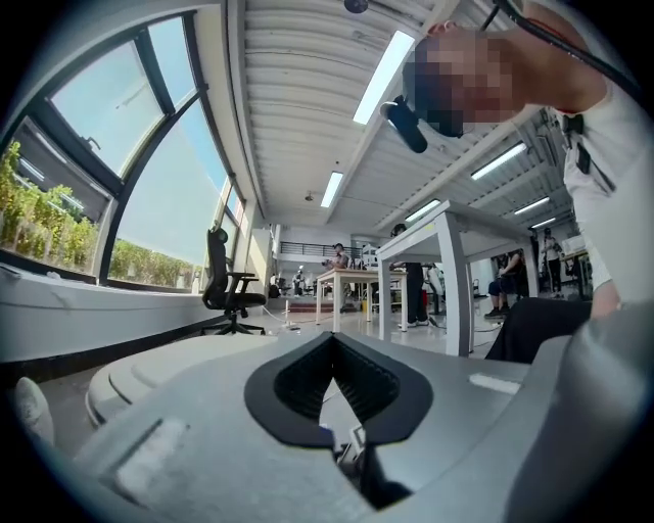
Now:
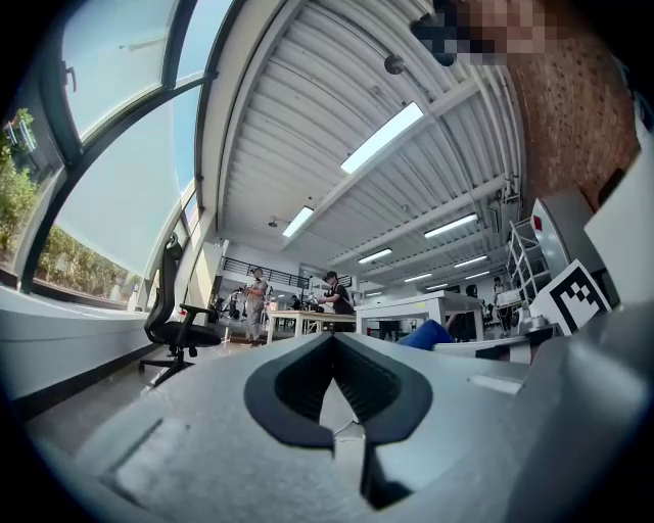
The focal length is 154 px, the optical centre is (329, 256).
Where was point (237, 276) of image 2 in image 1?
[294, 256]
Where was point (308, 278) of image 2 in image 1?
[361, 248]
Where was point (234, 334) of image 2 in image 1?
[294, 305]
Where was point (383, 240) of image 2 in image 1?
[428, 191]
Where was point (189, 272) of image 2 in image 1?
[244, 257]
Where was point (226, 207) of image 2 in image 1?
[265, 194]
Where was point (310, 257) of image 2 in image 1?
[357, 225]
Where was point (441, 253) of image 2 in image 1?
[498, 199]
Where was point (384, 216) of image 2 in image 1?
[421, 162]
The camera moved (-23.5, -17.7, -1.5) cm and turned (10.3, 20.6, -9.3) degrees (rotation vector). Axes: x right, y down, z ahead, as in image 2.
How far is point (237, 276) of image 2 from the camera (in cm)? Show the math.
Match in image 1: (294, 256)
Lens distortion: too large to triangulate
Estimated depth ≈ 431.8 cm
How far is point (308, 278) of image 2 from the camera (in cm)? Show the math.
Match in image 1: (361, 248)
Lens distortion: small
With the camera's turn undone = (361, 248) rotated by (-10.3, -20.6, 9.3) degrees = (304, 277)
Disparity in x = 304 − 308 = -4 px, too small to triangulate
Estimated depth ≈ 515.8 cm
